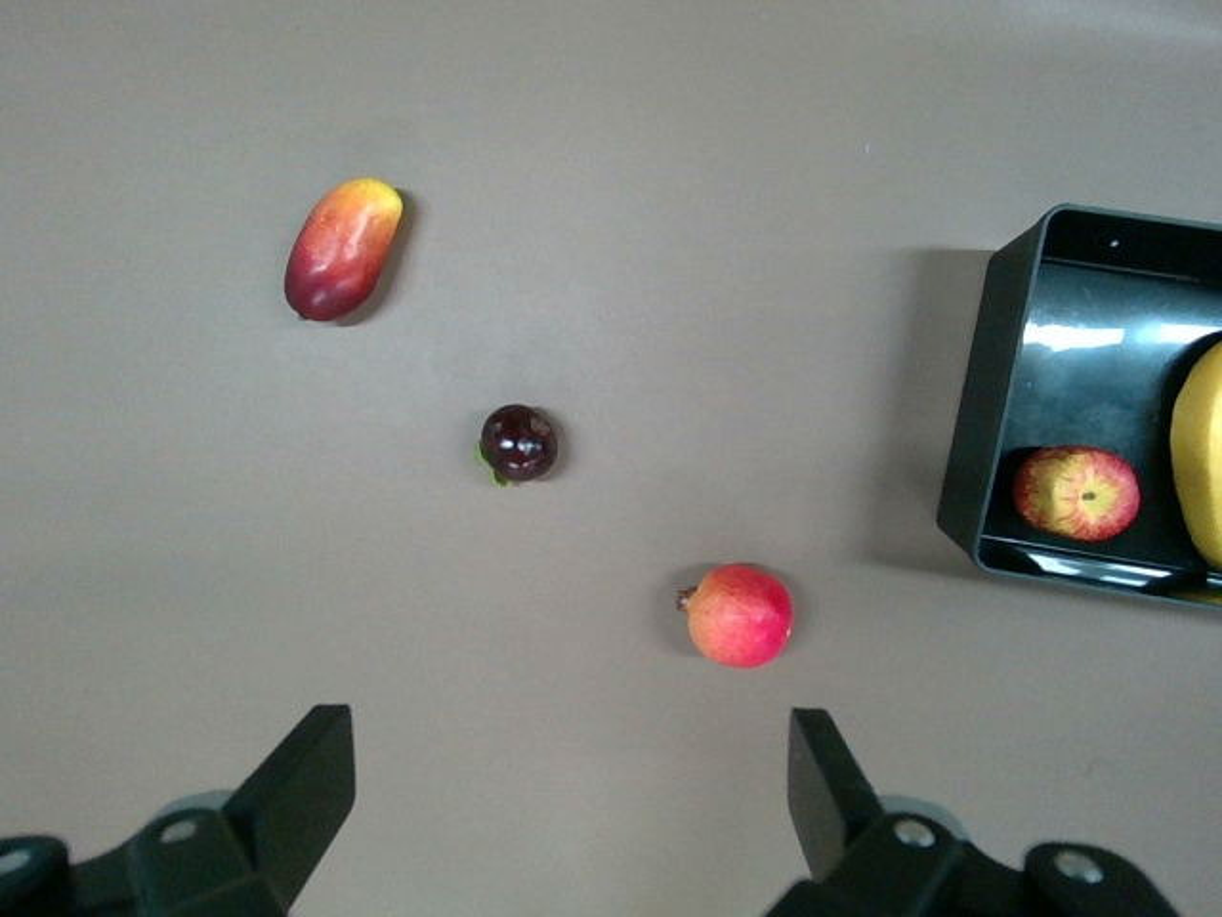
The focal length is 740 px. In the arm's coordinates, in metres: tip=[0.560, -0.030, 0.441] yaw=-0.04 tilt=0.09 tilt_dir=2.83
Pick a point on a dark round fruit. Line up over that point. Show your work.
Dark round fruit: at (518, 442)
Where the gripper would land: (652, 507)
Gap right in the picture ≈ -0.097 m
Gap up in the picture ≈ 0.056 m
Picture right, in the arm's axes = (cos(yaw), sin(yaw)) = (cos(-0.04), sin(-0.04)) = (0.999, -0.040)
Picture up, in the arm's axes = (-sin(yaw), cos(yaw)) = (0.040, 0.999)
Move = gap right × picture right + gap up × picture up = -0.097 × (0.999, -0.040) + 0.056 × (0.040, 0.999) = (-0.095, 0.060) m
New position = tip + move = (0.560, -0.030) + (-0.095, 0.060) = (0.465, 0.030) m
Distance to move = √((-0.095)² + 0.060²) = 0.112 m
Lined up before moving (within 0.02 m)? 0.112 ≥ 0.02, so no
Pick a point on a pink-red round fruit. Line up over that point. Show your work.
Pink-red round fruit: at (739, 616)
Where the gripper would land: (652, 507)
Gap right in the picture ≈ 0.065 m
Gap up in the picture ≈ -0.073 m
Picture right, in the arm's axes = (cos(yaw), sin(yaw)) = (cos(-0.04), sin(-0.04)) = (0.999, -0.040)
Picture up, in the arm's axes = (-sin(yaw), cos(yaw)) = (0.040, 0.999)
Move = gap right × picture right + gap up × picture up = 0.065 × (0.999, -0.040) + (-0.073) × (0.040, 0.999) = (0.062, -0.076) m
New position = tip + move = (0.560, -0.030) + (0.062, -0.076) = (0.622, -0.106) m
Distance to move = √(0.062² + (-0.076)²) = 0.098 m
Lined up before moving (within 0.02 m)? 0.098 ≥ 0.02, so no
